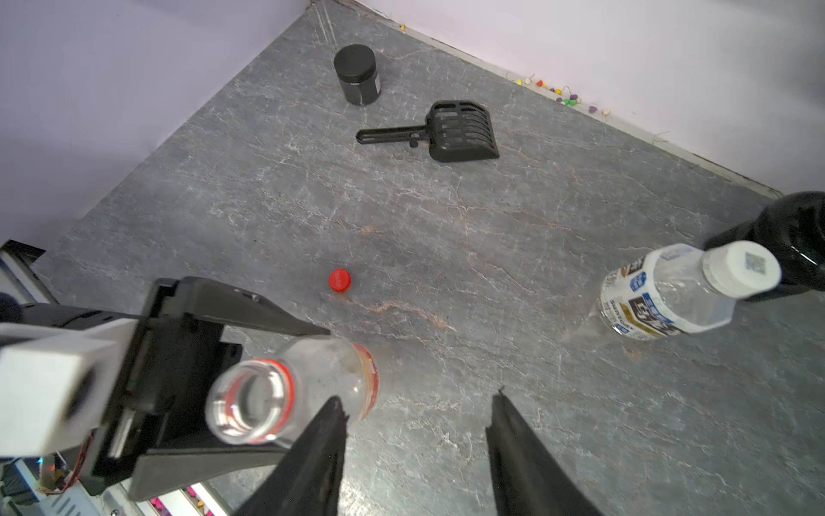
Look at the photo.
(1) If the left and right halves of the photo were swapped, would the bottle near (267, 396) end up in the left half?
[1] yes
[2] no
Solution: [2]
(2) Taking horizontal pixel position as a number rising toward the right, does the bottle near (267, 396) score lower than the white cap near (740, 267)?
[1] no
[2] yes
Solution: [2]
(3) From the camera's view, which side of the bright red cap near (339, 278) should you push, left or right, to slide it toward the white cap near (740, 267)?
[1] left
[2] right
Solution: [1]
